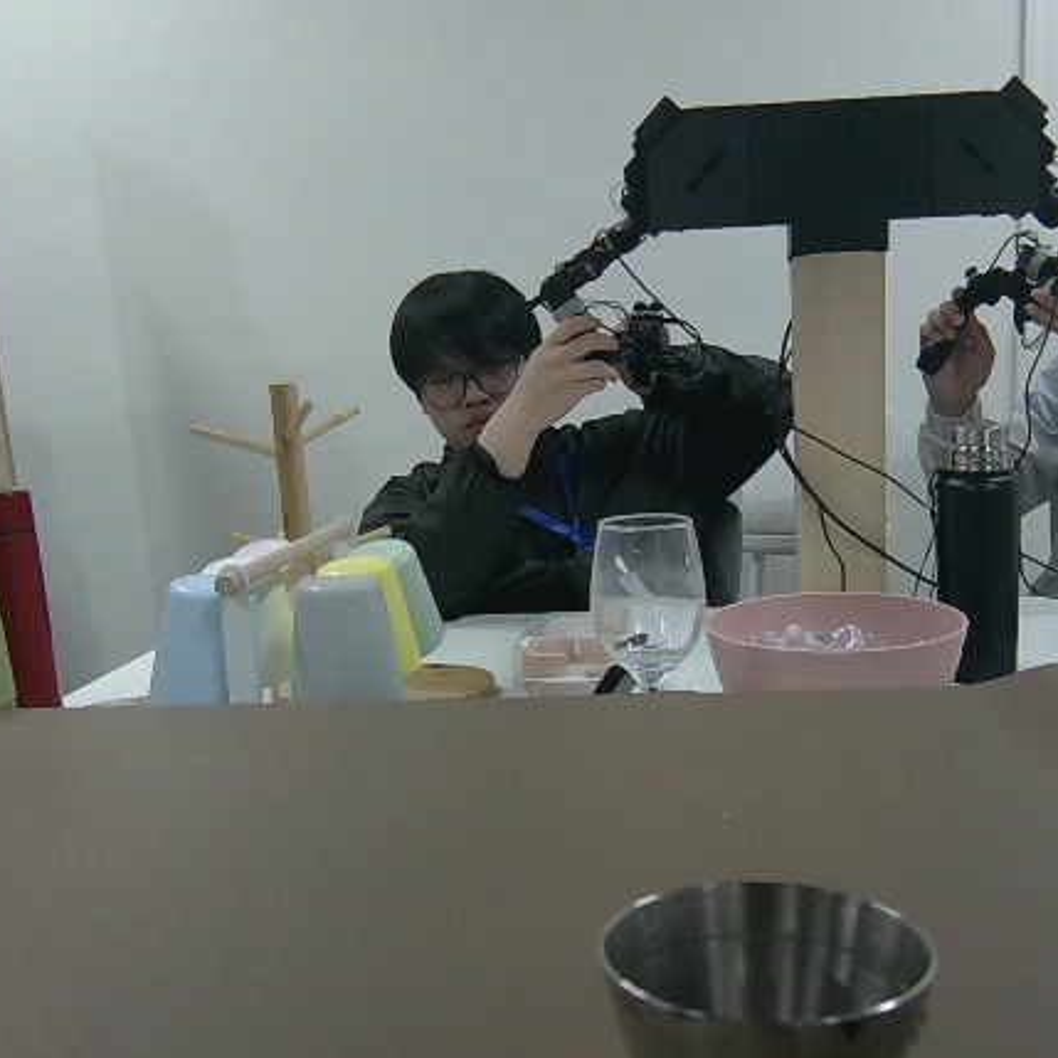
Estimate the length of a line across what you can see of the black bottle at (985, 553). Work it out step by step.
True span ≈ 6.9 cm
Edge pixels: (938, 553), (1019, 553)
Span in pixels = 1019 - 938 = 81 px
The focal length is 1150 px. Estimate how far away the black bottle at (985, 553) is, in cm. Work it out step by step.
Distance from the camera = focal length · true span / span in pixels = 1150 · 6.9 / 81 = 98.0 cm
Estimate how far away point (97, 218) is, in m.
2.483
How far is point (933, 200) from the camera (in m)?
1.179
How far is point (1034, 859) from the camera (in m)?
0.447
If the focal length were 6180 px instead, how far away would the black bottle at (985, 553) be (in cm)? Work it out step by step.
Distance from the camera = focal length · true span / span in pixels = 6180 · 6.9 / 81 = 526.4 cm
